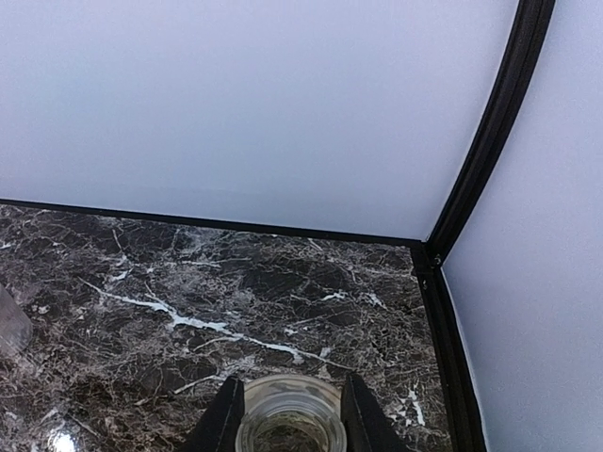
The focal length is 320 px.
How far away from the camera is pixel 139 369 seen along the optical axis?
0.266 meters

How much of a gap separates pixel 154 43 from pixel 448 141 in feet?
1.205

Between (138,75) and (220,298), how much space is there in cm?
27.3

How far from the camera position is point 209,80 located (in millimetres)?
324

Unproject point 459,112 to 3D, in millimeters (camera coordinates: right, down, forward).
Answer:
(201, -138, 338)

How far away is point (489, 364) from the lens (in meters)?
0.307

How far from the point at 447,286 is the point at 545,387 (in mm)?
226

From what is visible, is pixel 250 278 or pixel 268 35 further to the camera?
pixel 250 278

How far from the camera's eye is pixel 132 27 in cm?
27.9

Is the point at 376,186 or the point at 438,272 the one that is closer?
the point at 376,186

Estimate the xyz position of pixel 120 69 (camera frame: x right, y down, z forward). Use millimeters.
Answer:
(-202, -184, 310)

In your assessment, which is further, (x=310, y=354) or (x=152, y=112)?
(x=152, y=112)

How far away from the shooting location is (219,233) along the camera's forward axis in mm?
417

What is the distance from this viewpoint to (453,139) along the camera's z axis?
0.362 m

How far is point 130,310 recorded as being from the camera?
312 mm

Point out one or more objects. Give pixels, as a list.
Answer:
- open-mouthed tea bottle (285, 435)

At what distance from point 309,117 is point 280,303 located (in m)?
0.211

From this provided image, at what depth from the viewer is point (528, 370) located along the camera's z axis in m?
0.247
